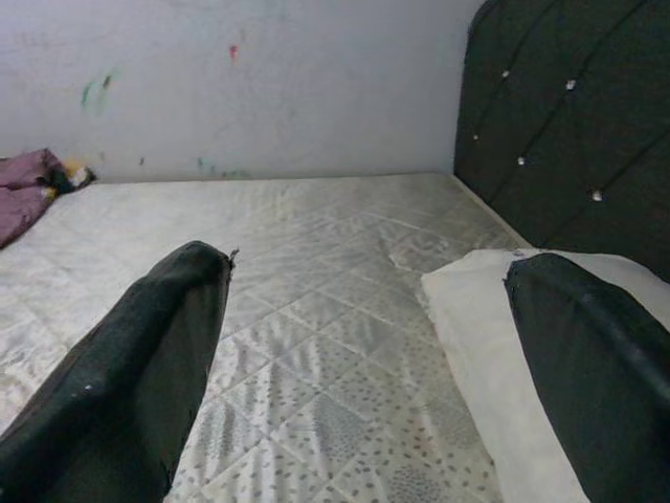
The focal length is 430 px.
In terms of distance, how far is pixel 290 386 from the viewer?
604 mm

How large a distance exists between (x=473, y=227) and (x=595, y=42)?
457mm

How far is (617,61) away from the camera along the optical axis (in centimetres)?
69.5

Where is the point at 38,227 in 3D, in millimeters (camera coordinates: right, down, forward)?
(-752, -51, 1075)

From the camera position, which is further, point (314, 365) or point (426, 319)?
point (426, 319)

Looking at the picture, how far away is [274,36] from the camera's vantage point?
48.68 inches

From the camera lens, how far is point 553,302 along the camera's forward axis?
0.09 m

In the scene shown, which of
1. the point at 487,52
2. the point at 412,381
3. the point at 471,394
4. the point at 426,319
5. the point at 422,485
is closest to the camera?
the point at 422,485

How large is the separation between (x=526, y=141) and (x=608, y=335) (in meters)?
1.01

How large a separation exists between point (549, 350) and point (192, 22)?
138.0 centimetres

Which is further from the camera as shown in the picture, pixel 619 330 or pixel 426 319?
pixel 426 319

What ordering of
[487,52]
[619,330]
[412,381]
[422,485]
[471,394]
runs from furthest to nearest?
[487,52] → [412,381] → [471,394] → [422,485] → [619,330]

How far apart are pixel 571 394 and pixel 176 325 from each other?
2.85 inches

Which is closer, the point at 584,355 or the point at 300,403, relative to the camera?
the point at 584,355

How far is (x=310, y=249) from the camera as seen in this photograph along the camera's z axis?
38.13 inches

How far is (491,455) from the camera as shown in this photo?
477 mm

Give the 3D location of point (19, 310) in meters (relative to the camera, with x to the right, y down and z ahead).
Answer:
(-0.568, 0.113, 0.765)

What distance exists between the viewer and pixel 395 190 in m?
1.29

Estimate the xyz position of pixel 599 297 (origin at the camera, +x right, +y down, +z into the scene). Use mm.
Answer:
(47, 9, 76)

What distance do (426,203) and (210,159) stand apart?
0.71m

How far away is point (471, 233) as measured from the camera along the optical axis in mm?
1037

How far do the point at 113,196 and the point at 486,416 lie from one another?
1.19 m

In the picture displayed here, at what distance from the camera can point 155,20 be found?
120.1 centimetres
